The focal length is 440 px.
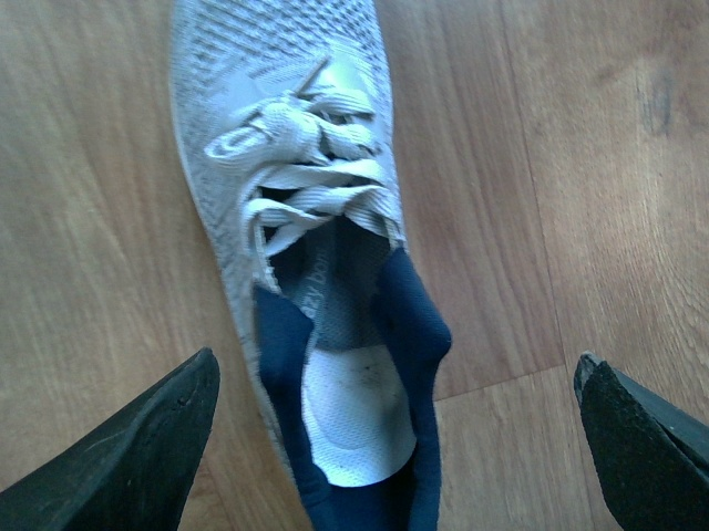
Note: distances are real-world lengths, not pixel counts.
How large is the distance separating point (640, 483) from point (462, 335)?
17.7cm

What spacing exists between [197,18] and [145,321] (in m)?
0.145

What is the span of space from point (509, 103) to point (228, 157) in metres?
0.169

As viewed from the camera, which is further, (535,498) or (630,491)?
(535,498)

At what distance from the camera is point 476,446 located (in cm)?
26.9

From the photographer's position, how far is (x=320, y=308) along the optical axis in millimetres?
186

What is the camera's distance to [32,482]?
0.200 feet

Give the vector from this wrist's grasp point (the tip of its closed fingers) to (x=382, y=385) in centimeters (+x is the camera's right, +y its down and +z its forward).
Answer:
(0.4, 2.9, 9.4)

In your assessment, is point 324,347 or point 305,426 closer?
point 305,426

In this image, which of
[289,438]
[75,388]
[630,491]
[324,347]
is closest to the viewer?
[630,491]

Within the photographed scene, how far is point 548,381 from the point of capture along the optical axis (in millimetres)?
266

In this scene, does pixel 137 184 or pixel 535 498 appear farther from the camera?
pixel 535 498

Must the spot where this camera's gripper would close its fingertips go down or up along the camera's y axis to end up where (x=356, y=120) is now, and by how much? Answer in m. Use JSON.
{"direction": "up", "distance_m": 0.069}

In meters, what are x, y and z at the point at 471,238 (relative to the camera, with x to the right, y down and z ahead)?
(0.064, -0.018, 0.243)

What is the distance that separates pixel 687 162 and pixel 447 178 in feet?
0.465

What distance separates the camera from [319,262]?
0.185m

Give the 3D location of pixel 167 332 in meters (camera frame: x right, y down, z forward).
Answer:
(-0.097, 0.032, 0.230)

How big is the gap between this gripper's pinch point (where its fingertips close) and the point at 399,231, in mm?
43

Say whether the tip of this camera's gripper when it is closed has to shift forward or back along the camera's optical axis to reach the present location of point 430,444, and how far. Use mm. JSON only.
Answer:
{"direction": "forward", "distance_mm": 49}

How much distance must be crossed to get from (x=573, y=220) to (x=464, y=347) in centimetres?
9.5

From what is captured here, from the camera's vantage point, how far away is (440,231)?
240mm

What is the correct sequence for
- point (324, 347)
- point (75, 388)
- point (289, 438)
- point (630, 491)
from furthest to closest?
1. point (75, 388)
2. point (324, 347)
3. point (289, 438)
4. point (630, 491)

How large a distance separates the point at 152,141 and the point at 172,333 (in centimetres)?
9.7

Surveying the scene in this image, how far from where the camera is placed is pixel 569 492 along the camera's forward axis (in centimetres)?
28.2

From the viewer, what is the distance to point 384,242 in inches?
5.24

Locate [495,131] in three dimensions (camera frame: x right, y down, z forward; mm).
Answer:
(75, -75, 233)

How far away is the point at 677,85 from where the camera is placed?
0.240m
